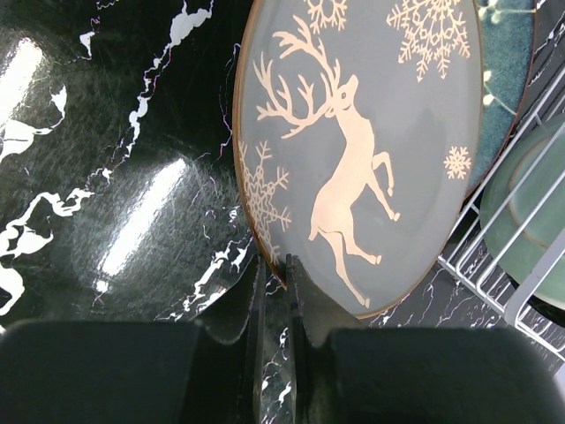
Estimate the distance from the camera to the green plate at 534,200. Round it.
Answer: roughly 0.30 m
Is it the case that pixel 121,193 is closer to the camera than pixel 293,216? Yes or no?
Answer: no
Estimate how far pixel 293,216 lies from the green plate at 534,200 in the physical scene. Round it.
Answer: roughly 0.26 m
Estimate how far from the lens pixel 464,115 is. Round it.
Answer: roughly 0.25 m
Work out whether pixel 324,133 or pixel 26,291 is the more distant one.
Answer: pixel 26,291
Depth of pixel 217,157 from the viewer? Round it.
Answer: roughly 0.23 m
